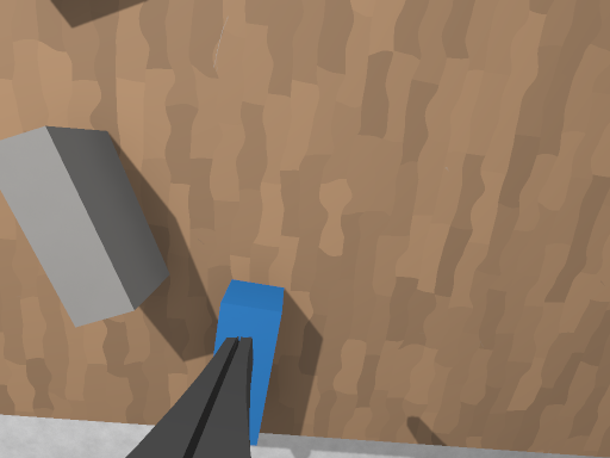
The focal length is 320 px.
How much up or down, in gripper terms, separates the jaws' aim from the block at [81, 220] in cm? Roughly is fine. Tell me briefly.
=> Should be 3 cm up.
Which is nearer to the fingertips of the gripper, the surface at [346, 221] or the block at [259, 322]? Answer in a sentence.
=> Go with the block at [259, 322].
How much reach is still needed along the approach axis to get level with the block at [81, 220] in cm? Roughly is fine. Tell me briefly.
=> Roughly 9 cm ahead of the tips.
Estimate the sideways and vertical offset of the surface at [500, 0] from the gripper's line of sight. In cm, please. Roughly is fine. Tell me briefly.
=> Approximately 17 cm right and 18 cm up.
